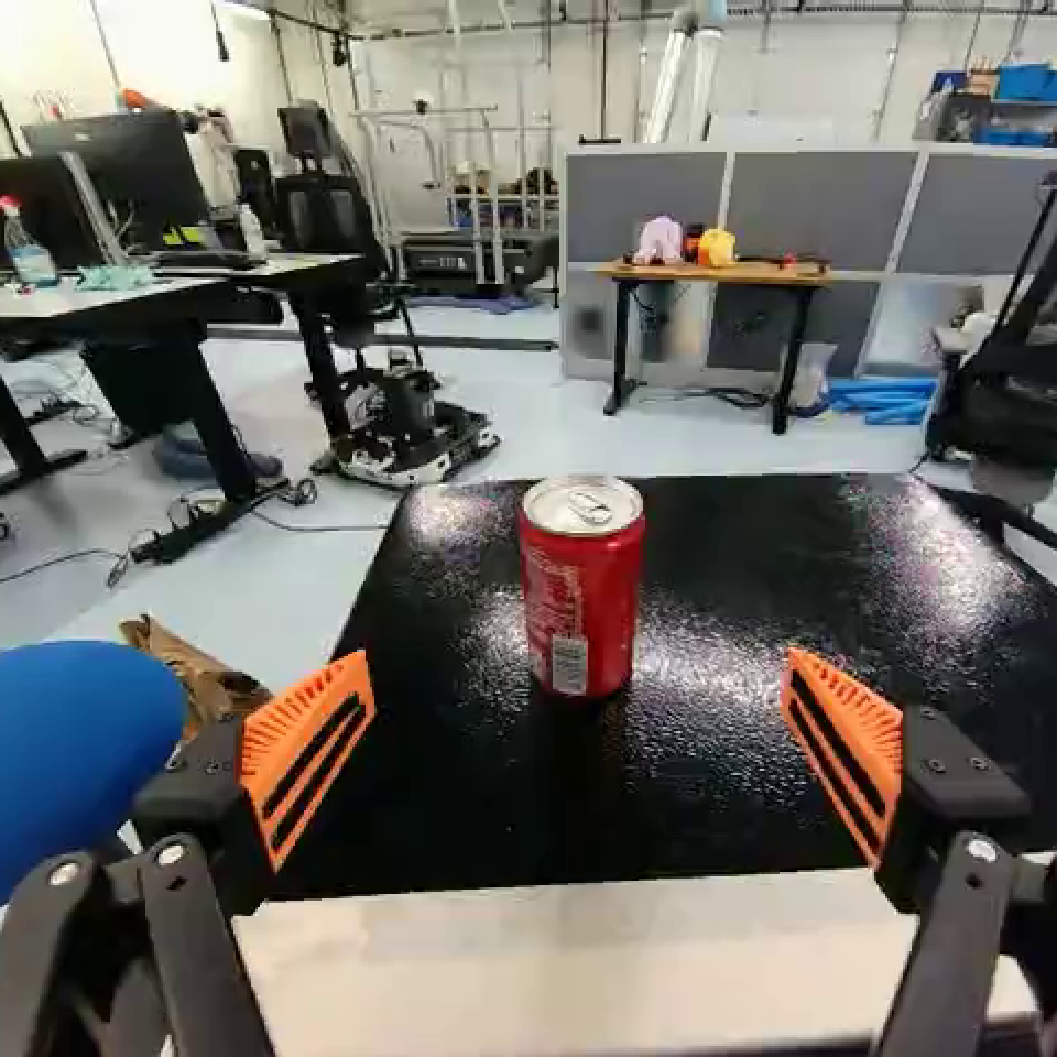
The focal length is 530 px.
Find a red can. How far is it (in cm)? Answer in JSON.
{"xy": [582, 522], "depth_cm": 22.7}
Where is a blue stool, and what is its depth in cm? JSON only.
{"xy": [14, 760], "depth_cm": 45.8}
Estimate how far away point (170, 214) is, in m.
1.711
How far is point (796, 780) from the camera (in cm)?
23.6
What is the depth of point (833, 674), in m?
0.159
